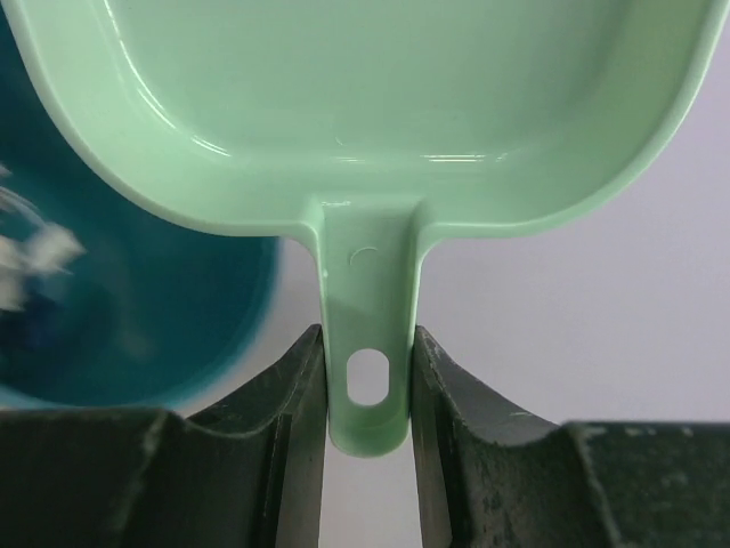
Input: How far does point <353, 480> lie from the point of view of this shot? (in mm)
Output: Roughly 378 millimeters.
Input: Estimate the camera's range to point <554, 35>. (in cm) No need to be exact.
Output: Somewhere near 11 centimeters.
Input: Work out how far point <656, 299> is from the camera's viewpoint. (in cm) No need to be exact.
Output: Maybe 35 centimeters.
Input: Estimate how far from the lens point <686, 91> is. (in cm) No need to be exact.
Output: Looks like 9 centimeters.
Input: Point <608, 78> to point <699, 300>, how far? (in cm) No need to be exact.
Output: Approximately 32 centimeters.
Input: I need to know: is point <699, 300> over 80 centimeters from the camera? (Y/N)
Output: N.
